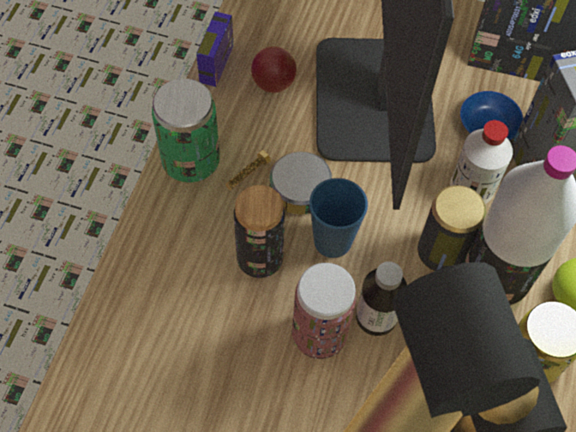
Identify the one closer to the camera: the bolt at (249, 169) or the jar at (259, 231). Answer in a sentence.
It's the jar.
Let me check the distance from the bolt at (249, 169) to the bottle at (529, 221). (in centimeters) Tell me briefly.
Around 42.7 centimetres, point to point.
depth from camera for the bottle at (529, 221)
(in centimeters) Tell me briefly.
Depth: 87.8 centimetres.
Based on this photo, what's the distance between the surface at (59, 299) and the jar at (259, 231)? (in centimeters) Tell me briefly.
About 122.4 centimetres.
Tell me how far it is between the surface at (513, 218) and the surface at (561, 327). (in centimeters) Tell me briefly.
Approximately 17.7 centimetres.
What's the length of the vector from the surface at (438, 133) to the surface at (328, 326)? (in centimeters) Tell me briefly.
About 40.2 centimetres.
Between the surface at (365, 247) and the surface at (66, 124), how far is it? (in centimeters) Tell me briefly.
Roughly 142.2 centimetres in a straight line.
For the surface at (59, 299) and the surface at (513, 218), whose distance to the camera is larger? Tell me briefly.
The surface at (59, 299), by depth.
